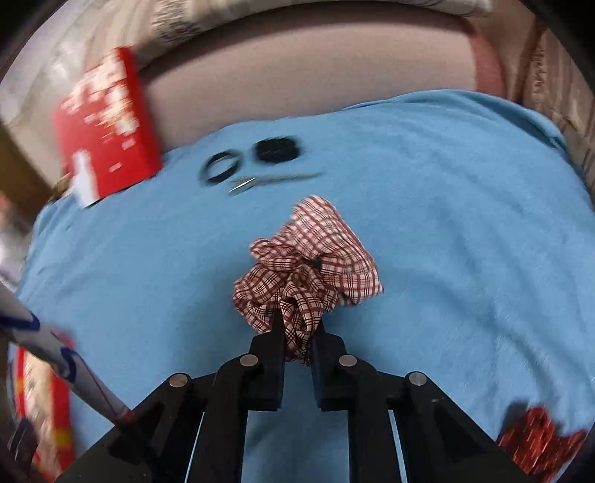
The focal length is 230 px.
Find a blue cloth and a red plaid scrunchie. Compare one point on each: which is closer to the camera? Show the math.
Blue cloth: at (446, 223), depth ≈ 14.0 cm
Red plaid scrunchie: at (308, 275), depth ≈ 11.2 cm
Depths: 11.2 < 14.0
Closer: red plaid scrunchie
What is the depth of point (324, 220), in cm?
11.7
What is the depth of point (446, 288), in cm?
12.2
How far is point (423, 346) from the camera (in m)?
0.11
